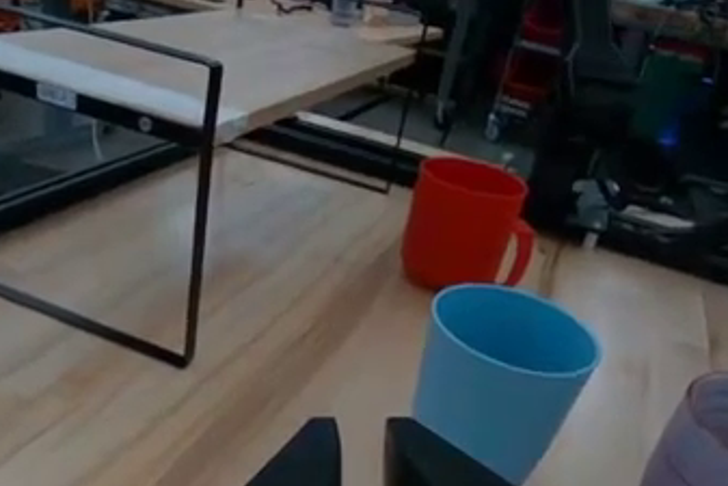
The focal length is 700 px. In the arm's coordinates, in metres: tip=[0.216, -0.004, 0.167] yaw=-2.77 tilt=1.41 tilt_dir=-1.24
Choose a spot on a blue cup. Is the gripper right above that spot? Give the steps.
Blue cup: pixel (500, 381)
Spot straight below the gripper: below the image
Error right in the image ~ 0.089 m
Error up in the image ~ 0.159 m
Image right, in the arm's axes = (cos(yaw), sin(yaw)) = (cos(-2.77), sin(-2.77)) = (-0.932, -0.363)
Image up, in the arm's axes = (-sin(yaw), cos(yaw)) = (0.363, -0.932)
Move = error right * image right + error up * image up = 0.089 * (-0.932, -0.363) + 0.159 * (0.363, -0.932) = (-0.025, -0.180) m
Goal = tip + move = (0.216, -0.004) + (-0.025, -0.180) = (0.191, -0.184) m
Distance to move = sqrt((-0.025)**2 + (-0.180)**2) = 0.182 m
Lined up (within 0.02 m)? 0.182 >= 0.02, so no
